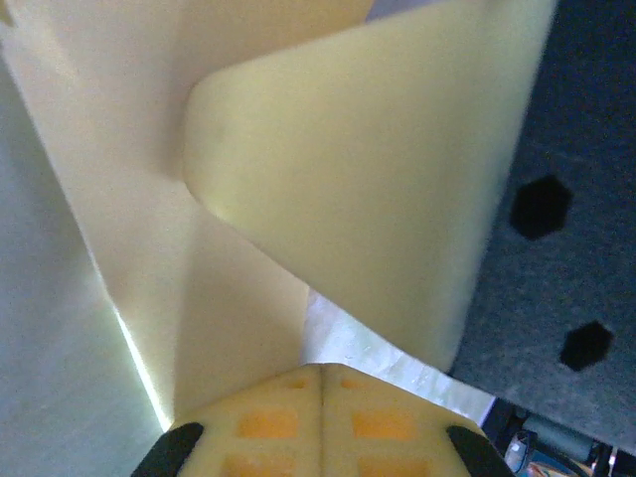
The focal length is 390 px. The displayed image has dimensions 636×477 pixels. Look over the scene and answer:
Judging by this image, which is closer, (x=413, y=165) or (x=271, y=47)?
(x=413, y=165)

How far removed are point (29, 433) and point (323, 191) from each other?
0.05 m

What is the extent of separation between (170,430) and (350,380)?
0.04 meters

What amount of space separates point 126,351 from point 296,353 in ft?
0.13

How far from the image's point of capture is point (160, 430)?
2.60 inches

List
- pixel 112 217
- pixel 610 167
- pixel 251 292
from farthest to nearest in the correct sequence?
pixel 251 292 → pixel 112 217 → pixel 610 167

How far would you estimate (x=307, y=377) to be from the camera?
0.269ft

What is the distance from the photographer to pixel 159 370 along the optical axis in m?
0.06

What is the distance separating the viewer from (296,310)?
0.280ft

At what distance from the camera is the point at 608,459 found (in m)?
0.29

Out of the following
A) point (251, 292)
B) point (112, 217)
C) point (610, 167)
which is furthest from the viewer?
point (251, 292)

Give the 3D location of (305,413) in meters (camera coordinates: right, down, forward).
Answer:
(-0.002, 0.031, 0.068)

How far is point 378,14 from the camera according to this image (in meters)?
0.08

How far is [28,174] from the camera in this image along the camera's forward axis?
43 mm

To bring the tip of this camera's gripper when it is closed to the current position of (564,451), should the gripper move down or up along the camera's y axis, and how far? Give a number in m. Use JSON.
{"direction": "down", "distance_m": 0.141}

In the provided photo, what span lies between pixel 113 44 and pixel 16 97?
1.2cm

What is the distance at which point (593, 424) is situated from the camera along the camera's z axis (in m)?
0.04

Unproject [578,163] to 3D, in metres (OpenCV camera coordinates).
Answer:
(0.021, -0.006, 0.031)

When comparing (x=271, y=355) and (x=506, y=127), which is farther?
(x=271, y=355)

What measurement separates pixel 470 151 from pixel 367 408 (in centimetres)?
5.4

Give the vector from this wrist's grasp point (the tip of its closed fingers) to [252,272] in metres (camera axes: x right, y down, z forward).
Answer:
(-0.013, -0.023, -0.022)

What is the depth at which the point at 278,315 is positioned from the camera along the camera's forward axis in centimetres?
8.1

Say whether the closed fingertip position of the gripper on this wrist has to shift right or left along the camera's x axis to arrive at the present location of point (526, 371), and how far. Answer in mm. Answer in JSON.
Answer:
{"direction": "right", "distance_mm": 19}

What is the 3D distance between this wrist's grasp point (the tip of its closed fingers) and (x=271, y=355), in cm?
1.7

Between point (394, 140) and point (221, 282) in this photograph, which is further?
point (221, 282)

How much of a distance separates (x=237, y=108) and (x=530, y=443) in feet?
1.23

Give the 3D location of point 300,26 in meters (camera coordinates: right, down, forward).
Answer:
(-0.003, -0.036, 0.067)
